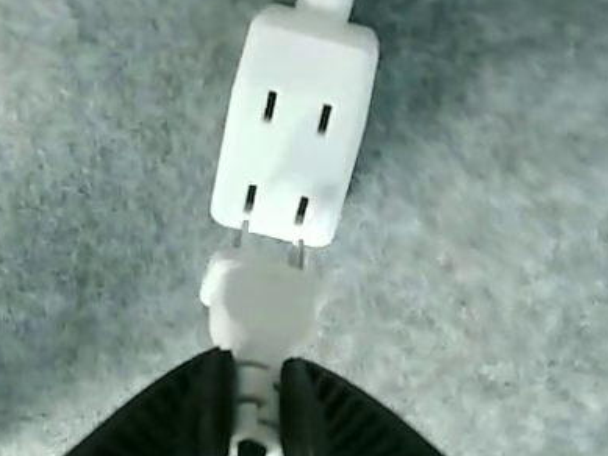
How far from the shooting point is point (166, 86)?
0.548ft

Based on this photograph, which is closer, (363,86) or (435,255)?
(363,86)

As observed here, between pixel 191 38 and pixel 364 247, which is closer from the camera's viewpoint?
pixel 191 38

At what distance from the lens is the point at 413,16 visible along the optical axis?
0.15 meters

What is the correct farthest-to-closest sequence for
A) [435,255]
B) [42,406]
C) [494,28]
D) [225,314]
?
[42,406], [435,255], [494,28], [225,314]

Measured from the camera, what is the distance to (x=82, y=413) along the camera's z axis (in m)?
0.21

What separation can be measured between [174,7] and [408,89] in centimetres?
5.6

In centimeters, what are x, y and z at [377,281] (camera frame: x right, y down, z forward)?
(1.9, 1.4, 18.6)

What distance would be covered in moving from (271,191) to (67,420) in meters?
0.11

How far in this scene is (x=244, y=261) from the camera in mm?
137

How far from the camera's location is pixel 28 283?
0.639 feet

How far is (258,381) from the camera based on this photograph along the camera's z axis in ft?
0.40

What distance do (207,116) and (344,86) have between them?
0.04m

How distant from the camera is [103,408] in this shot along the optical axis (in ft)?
0.70

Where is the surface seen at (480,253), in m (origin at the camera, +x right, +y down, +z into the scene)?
(0.045, 0.007, 0.179)

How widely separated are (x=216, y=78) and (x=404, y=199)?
5.4cm

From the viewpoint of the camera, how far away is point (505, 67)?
6.22 inches
